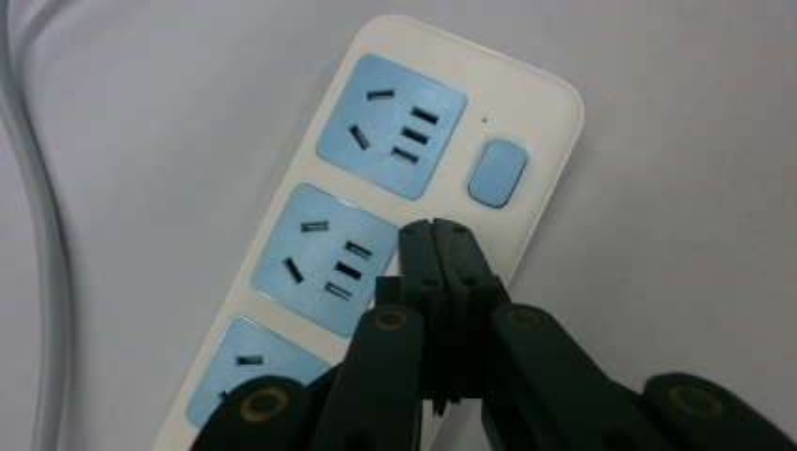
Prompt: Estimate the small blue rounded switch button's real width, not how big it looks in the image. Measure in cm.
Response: Approximately 1.1 centimetres.

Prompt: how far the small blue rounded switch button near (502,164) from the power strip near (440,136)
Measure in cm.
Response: approx 1.9 centimetres

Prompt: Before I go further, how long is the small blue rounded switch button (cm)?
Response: About 1.8 centimetres, I think.

